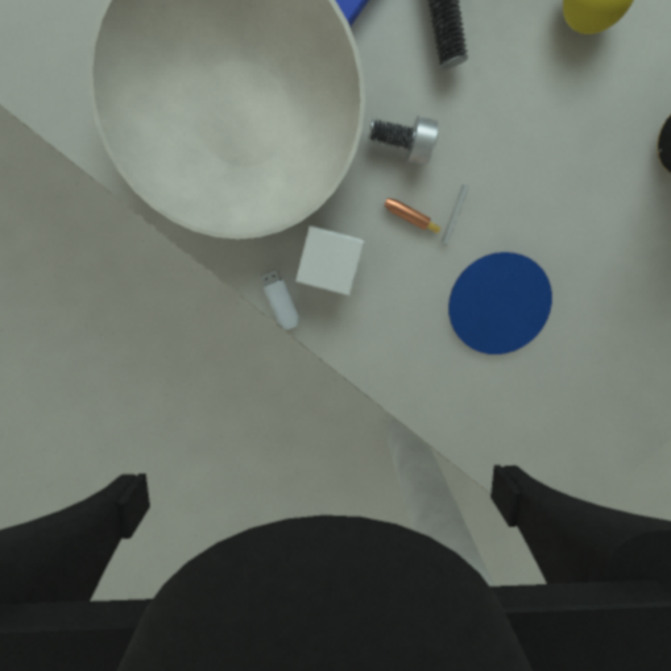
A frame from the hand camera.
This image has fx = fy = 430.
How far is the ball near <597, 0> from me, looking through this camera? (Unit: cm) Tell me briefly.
About 27.1 centimetres.
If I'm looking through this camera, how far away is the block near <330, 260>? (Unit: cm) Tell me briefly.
Approximately 30.6 centimetres.
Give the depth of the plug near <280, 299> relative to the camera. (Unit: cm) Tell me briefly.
About 34.3 centimetres.
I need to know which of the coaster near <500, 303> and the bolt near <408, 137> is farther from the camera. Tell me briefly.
That's the coaster.
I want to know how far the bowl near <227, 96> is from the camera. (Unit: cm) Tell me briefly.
It's roughly 31.1 centimetres from the lens.
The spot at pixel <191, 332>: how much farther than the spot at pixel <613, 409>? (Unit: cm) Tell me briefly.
By about 60.6 centimetres.
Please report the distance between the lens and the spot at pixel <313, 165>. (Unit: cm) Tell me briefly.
It's roughly 31.2 centimetres from the lens.
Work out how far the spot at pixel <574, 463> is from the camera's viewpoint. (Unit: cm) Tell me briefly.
Around 40.0 centimetres.
